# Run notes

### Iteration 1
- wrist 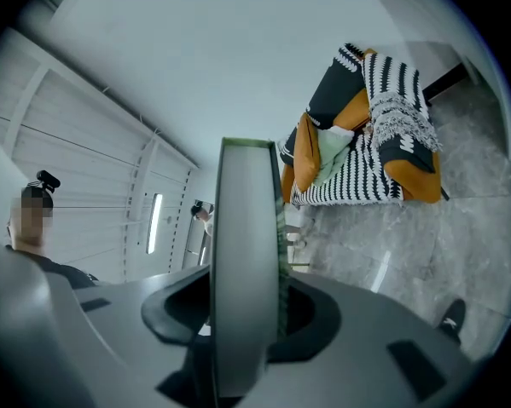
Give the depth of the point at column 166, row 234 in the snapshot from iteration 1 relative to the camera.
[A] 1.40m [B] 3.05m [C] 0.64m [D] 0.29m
B

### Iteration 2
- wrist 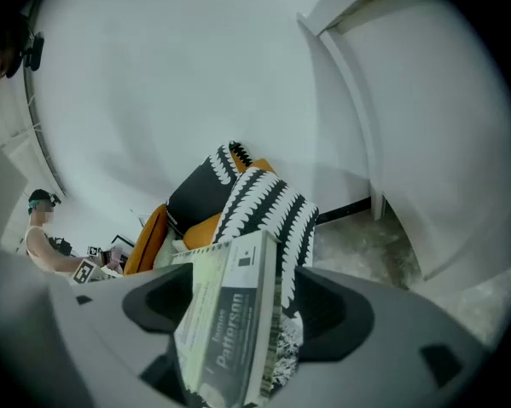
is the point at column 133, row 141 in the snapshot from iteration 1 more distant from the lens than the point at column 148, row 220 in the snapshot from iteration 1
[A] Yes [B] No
B
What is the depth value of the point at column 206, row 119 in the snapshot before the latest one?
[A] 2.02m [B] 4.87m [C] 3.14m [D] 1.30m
D
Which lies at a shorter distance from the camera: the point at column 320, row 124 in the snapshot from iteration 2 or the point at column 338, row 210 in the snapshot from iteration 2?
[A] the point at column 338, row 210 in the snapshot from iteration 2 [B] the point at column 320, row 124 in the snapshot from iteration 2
B
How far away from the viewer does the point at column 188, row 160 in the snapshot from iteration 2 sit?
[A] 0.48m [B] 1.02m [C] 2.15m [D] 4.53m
A
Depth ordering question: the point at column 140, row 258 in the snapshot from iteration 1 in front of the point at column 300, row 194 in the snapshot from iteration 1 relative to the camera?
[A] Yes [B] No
B
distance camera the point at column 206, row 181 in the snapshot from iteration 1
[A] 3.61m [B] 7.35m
A
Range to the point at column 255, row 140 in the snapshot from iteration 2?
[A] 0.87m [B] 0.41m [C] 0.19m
B
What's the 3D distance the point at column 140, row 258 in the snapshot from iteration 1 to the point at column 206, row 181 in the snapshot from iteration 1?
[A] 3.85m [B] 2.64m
B
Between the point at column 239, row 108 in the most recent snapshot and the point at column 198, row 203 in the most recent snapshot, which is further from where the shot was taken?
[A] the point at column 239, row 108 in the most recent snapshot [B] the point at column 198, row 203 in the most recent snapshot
B
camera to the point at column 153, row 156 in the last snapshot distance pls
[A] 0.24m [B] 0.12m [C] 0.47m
C
